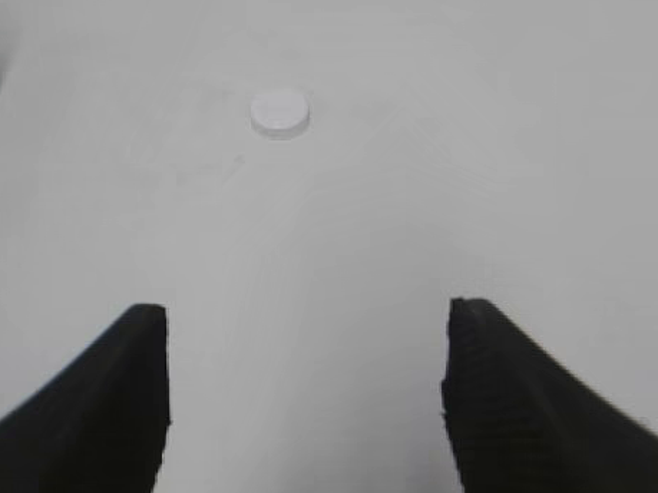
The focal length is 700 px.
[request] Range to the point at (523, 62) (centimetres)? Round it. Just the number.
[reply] 51
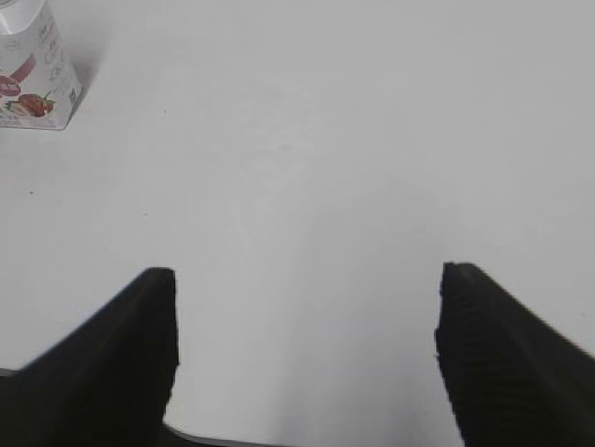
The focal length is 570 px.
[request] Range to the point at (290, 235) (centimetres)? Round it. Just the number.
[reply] 41
